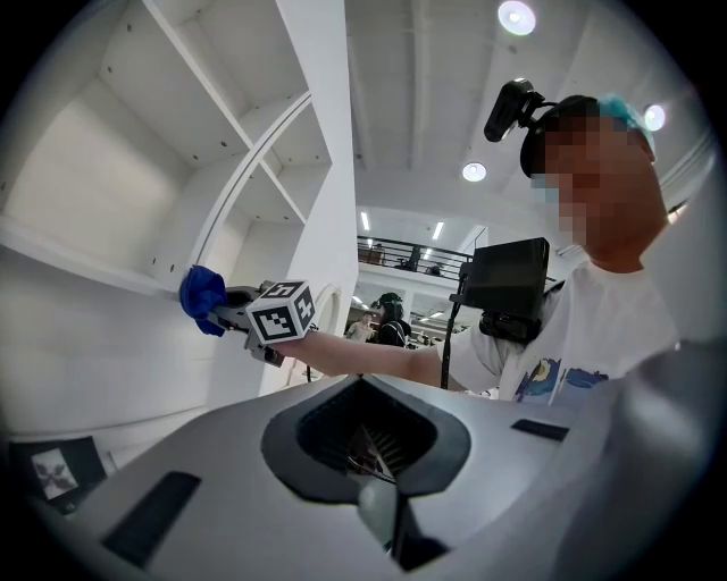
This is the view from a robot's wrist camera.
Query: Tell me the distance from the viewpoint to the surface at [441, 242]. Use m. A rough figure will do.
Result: Maybe 5.3 m.
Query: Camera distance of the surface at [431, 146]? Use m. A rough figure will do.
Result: Roughly 3.4 m from the viewpoint.
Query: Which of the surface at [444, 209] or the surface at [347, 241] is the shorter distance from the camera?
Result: That's the surface at [347, 241].
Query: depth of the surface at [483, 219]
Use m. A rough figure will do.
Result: The depth is 4.5 m.
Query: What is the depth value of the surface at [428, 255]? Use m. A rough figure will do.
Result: It's about 4.9 m away.
